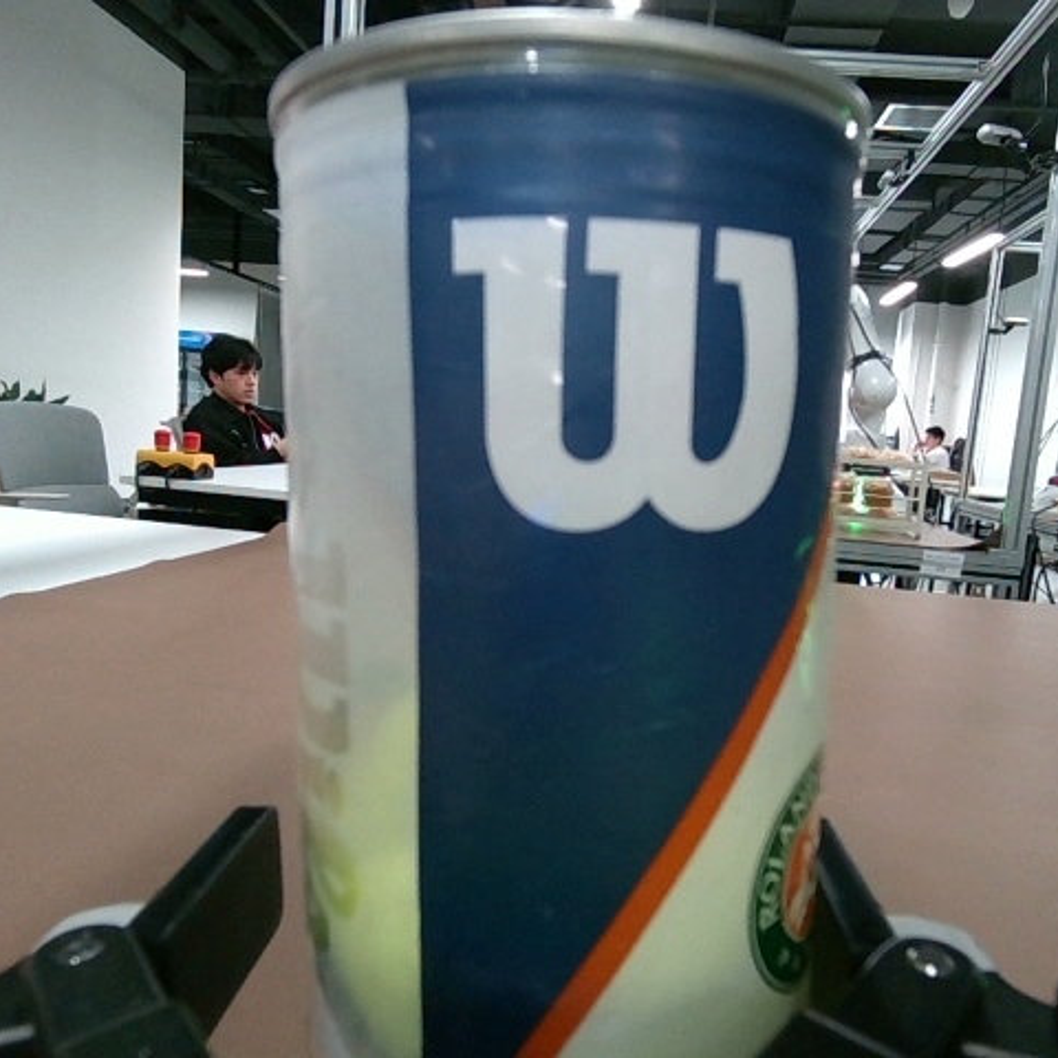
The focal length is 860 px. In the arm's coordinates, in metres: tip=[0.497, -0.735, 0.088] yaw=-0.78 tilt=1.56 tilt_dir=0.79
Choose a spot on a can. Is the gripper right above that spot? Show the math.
Can: pixel (567, 225)
Where the gripper would land: below the picture
Gap right in the picture ≈ 0.001 m
Gap up in the picture ≈ -0.076 m (measured parallel to the ground, though from here the point appears above the landing spot)
Picture right, in the arm's axes = (cos(yaw), sin(yaw)) = (cos(-0.78), sin(-0.78)) = (0.711, -0.703)
Picture up, in the arm's axes = (-sin(yaw), cos(yaw)) = (0.703, 0.711)
Move = gap right × picture right + gap up × picture up = 0.001 × (0.711, -0.703) + (-0.076) × (0.703, 0.711) = (-0.053, -0.055) m
Target = tip + move = (0.497, -0.735) + (-0.053, -0.055) = (0.444, -0.790) m
Length of the move = √((-0.053)² + (-0.055)²) = 0.076 m
Lined up (within 0.02 m)? 0.076 ≥ 0.02, so no
